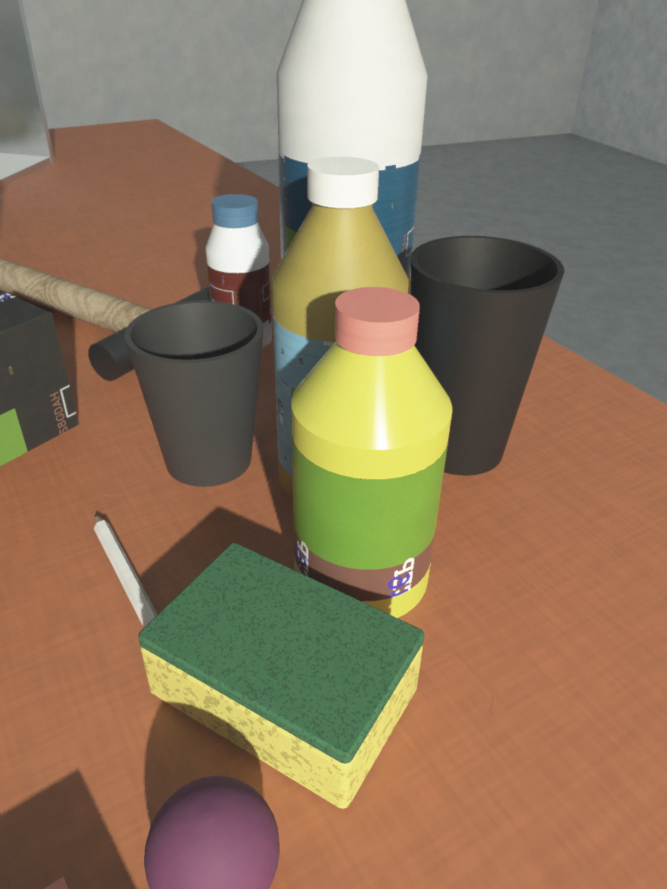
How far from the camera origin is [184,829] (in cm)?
19.5

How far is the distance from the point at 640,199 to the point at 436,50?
1.433 metres

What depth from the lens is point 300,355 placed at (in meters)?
0.315

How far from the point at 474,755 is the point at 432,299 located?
197 mm

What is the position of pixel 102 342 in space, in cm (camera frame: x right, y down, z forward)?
(-14.9, -6.6, 45.1)

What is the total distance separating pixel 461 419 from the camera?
0.363m

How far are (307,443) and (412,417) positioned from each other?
0.132 feet

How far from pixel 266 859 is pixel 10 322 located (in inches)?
11.41

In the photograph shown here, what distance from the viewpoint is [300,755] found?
0.232 m

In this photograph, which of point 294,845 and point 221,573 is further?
point 221,573

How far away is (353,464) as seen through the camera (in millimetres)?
252

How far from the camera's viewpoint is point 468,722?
0.872 ft

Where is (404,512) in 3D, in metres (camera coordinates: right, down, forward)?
(0.027, 0.026, 0.268)

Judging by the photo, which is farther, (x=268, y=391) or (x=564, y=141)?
(x=564, y=141)

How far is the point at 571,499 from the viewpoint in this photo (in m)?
0.373

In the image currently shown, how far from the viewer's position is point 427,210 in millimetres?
3137

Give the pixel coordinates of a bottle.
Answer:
(369, 455)

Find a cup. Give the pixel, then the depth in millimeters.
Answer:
(202,391), 332 millimeters

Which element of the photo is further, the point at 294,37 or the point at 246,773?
the point at 294,37
